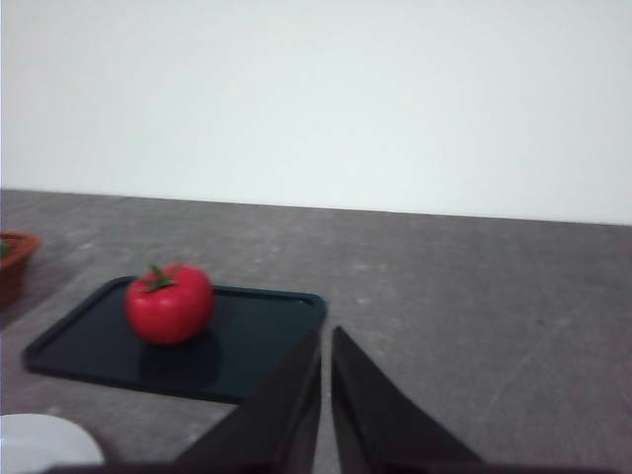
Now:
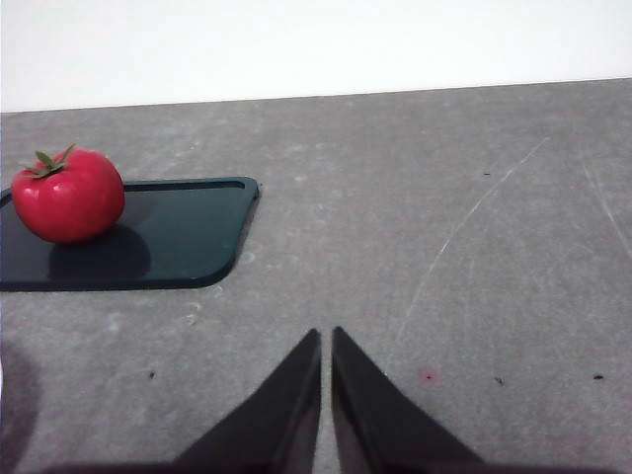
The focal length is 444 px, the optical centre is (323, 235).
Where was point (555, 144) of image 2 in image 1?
[610, 297]
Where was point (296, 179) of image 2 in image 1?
[359, 301]
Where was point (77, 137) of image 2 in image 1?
[172, 231]
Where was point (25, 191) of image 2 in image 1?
[137, 301]
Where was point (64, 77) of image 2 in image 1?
[168, 174]
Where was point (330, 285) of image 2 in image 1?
hidden
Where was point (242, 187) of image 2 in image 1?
[311, 304]
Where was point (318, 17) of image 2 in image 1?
[392, 147]
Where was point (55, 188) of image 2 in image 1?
[162, 301]
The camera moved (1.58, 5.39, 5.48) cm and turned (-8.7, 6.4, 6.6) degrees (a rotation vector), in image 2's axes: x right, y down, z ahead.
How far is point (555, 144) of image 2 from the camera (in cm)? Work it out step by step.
In image 1: (610, 297)
Lens distortion: small
With the camera's turn undone = (610, 297) rotated by (8.7, -6.4, -6.6) degrees = (544, 199)
Parallax in y = 199 - 144 = 55 px
Pixels from centre = 199 - 235 = -36 px
Depth = (focal length * move down - pixels from centre * move ahead) / parallax = (444 * 5.39 - (-36) * 5.48) / 55 = (2393.16 - (-197.28)) / 55 = 2590.44 / 55 = 47.1 cm
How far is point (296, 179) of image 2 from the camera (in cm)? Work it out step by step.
In image 1: (359, 301)
Lens distortion: small
With the camera's turn undone = (359, 301) rotated by (8.7, -6.4, -6.6) degrees = (313, 231)
Parallax in y = 231 - 179 = 52 px
Pixels from centre = 231 - 235 = -4 px
Depth = (focal length * move down - pixels from centre * move ahead) / parallax = (444 * 5.39 - (-4) * 5.48) / 52 = (2393.16 - (-21.92)) / 52 = 2415.08 / 52 = 46.4 cm
